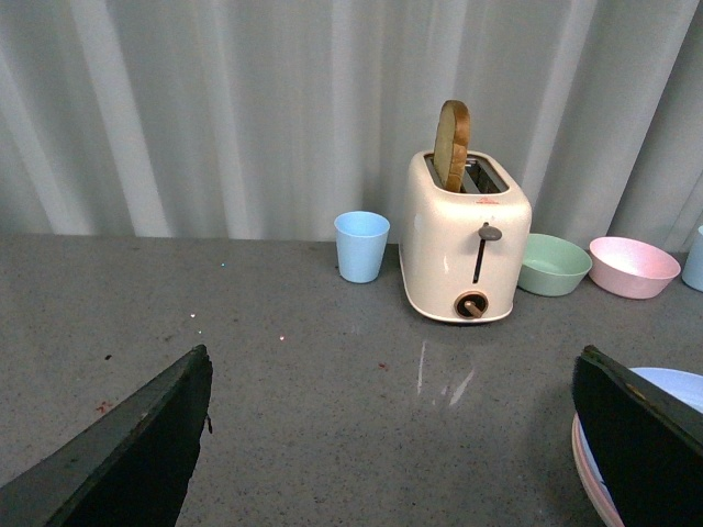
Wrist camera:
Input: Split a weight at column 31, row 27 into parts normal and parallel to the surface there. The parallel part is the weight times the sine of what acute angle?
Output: Around 83 degrees
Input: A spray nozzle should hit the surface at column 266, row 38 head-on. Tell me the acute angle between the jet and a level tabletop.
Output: Around 7 degrees
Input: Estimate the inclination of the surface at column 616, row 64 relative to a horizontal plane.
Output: Around 89 degrees
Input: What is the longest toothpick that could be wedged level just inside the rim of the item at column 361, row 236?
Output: Around 2.7 inches
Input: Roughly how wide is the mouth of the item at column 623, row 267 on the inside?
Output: Around 4.8 inches
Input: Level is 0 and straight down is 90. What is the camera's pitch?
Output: Around 30 degrees
